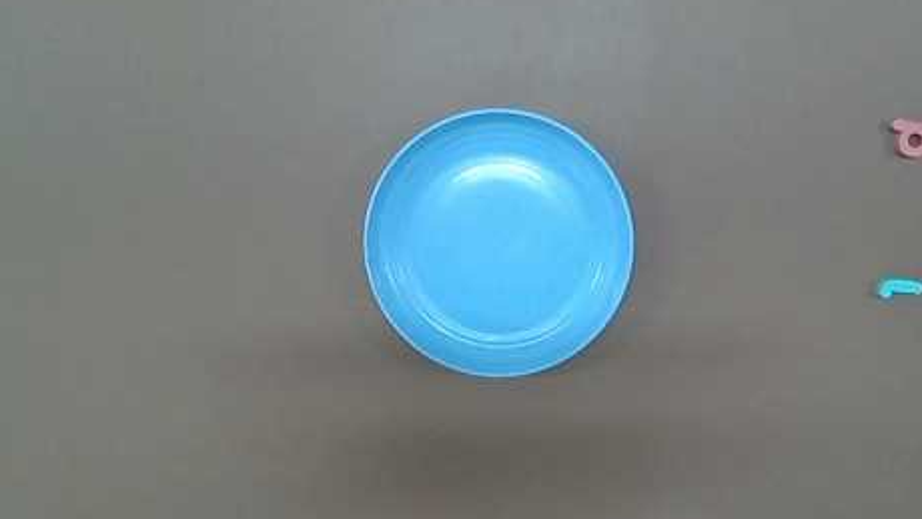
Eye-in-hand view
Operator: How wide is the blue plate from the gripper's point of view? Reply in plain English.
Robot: The blue plate measures 20 cm across.
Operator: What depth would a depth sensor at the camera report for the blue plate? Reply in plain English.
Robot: From the lens, the blue plate is about 59 cm away.
